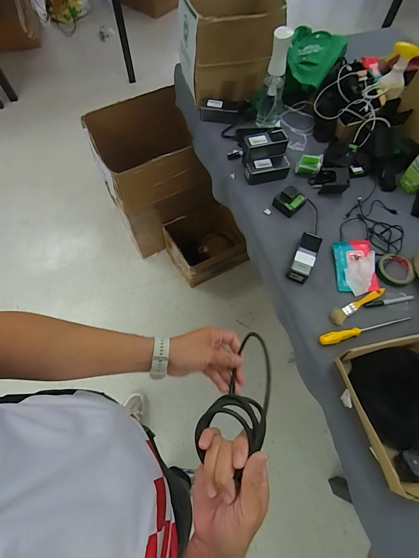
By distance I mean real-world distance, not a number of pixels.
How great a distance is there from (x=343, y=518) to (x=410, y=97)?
4.870ft

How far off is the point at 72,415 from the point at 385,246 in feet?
2.806

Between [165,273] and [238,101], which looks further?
[165,273]

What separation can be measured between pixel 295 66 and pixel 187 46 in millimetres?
378

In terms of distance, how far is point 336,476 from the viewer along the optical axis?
119.5 centimetres

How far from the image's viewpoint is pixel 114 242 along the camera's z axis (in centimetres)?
163.4

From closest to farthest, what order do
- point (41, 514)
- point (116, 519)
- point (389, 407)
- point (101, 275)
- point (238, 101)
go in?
point (41, 514), point (116, 519), point (389, 407), point (238, 101), point (101, 275)

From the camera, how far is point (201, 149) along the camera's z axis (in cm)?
104.8

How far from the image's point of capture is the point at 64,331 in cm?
39.6

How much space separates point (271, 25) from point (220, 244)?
3.156 ft

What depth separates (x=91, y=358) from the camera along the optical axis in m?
0.414

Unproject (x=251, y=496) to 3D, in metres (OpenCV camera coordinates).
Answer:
(0.041, 0.216, 0.292)

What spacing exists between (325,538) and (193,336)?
4.018ft

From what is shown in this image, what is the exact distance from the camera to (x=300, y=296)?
0.775 m

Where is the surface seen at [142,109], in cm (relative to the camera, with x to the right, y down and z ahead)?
(-30.7, -76.8, 132.7)

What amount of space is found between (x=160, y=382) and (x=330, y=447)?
76.5 cm

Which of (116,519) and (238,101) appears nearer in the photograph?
(116,519)

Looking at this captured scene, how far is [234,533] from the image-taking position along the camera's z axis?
28.9 centimetres

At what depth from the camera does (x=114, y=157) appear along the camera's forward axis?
139.7 cm

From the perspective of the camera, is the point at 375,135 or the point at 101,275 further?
the point at 101,275

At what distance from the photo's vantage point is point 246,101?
105.2 cm

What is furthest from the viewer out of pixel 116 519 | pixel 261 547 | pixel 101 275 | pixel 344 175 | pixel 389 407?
pixel 101 275

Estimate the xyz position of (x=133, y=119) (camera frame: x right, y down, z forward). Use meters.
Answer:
(-0.350, -0.728, 1.337)
